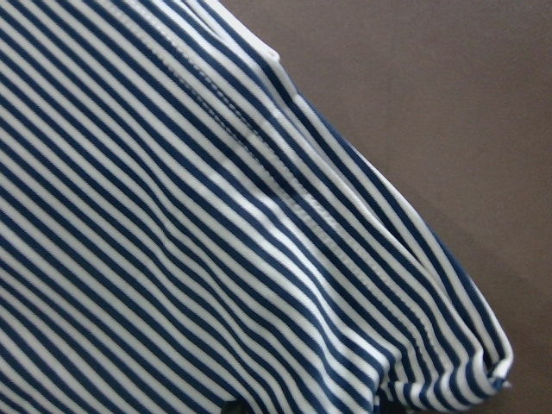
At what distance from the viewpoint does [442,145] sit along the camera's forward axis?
5.95 inches

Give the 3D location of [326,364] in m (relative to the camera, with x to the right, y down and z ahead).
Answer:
(0.017, 0.055, 0.139)

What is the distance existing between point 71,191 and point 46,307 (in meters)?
0.04

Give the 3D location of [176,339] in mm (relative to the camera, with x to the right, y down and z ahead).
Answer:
(-37, 49, 147)

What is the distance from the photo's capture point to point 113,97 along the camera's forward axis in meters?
0.15

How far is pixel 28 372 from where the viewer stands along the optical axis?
0.477 ft

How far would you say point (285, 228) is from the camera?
146mm

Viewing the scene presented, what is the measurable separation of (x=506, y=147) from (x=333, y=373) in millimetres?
106

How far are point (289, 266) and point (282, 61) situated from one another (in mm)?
78

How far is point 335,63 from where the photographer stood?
154 mm

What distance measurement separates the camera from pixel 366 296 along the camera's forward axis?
0.15 meters

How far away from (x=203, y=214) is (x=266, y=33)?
0.245 feet

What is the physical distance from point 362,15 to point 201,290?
0.400 feet

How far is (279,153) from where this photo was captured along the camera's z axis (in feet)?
0.48

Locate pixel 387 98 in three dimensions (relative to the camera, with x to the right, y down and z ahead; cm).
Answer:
(4.2, -4.1, 15.3)

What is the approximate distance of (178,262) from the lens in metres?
0.15

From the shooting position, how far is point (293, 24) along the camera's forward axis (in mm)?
155
